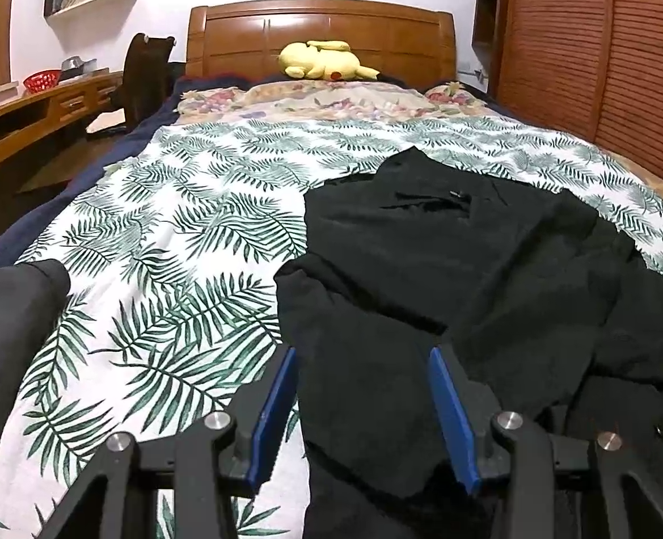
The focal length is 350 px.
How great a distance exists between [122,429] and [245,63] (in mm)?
1760

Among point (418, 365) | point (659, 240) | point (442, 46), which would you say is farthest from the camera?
point (442, 46)

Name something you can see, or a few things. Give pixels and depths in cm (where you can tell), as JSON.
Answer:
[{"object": "wooden headboard", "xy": [312, 28], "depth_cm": 147.4}, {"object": "large black garment", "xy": [482, 255], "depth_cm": 35.2}, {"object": "leaf-print bed cover", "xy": [170, 227], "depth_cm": 39.6}, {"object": "yellow plush toy", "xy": [321, 59], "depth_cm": 139.6}, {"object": "long wooden desk", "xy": [0, 113]}]

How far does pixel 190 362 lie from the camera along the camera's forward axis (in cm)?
24.1

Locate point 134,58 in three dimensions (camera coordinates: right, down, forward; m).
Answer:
(-0.682, -0.690, 0.869)

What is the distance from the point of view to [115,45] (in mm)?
1386

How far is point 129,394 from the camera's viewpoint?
0.689ft

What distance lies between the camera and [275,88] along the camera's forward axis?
1.333 m

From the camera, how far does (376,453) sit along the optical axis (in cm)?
16.7

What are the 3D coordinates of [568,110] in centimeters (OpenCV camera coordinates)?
(88.5, -61.1, 99.8)

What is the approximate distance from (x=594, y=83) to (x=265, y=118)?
1.141 meters

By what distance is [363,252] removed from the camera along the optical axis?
30.7cm

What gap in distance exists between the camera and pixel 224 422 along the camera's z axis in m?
0.077

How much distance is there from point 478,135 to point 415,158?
1.365 feet

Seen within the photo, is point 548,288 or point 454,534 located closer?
point 454,534

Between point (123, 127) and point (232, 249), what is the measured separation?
121.4cm

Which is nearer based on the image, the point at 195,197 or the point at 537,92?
the point at 195,197

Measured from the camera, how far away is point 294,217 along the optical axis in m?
0.436
